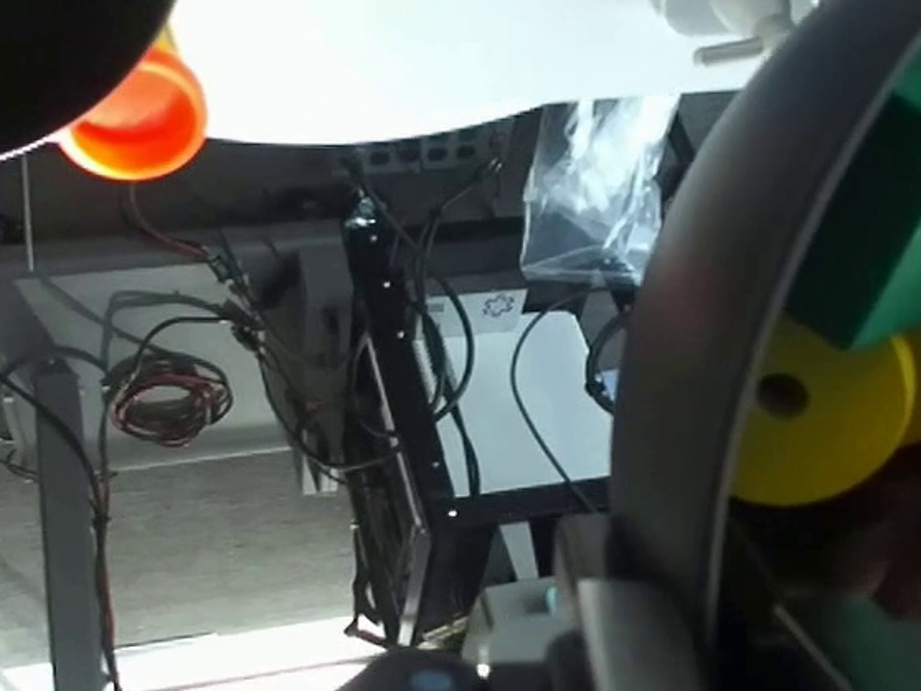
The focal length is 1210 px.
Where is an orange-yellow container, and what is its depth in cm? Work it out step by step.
Location: (139, 134)
Opposite edges: (96, 173), (195, 79)
Size in pixels = √((195 - 96)² + (173 - 79)²) = 137 px
Actual size ≈ 4.8 cm
Distance = focal length · actual size / size in pixels = 1210 · 4.8 / 137 = 42.4 cm
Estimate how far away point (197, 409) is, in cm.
224.8
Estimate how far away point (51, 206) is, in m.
1.91
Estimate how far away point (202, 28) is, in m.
0.44
